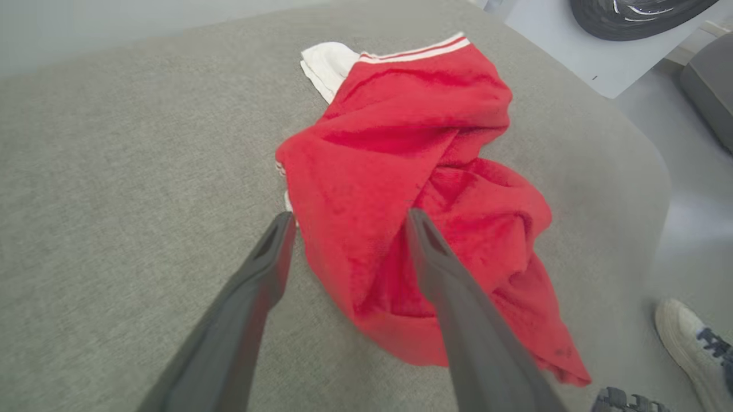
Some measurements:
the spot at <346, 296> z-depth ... 133 mm
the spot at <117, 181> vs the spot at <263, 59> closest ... the spot at <117, 181>
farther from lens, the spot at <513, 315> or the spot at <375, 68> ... the spot at <375, 68>
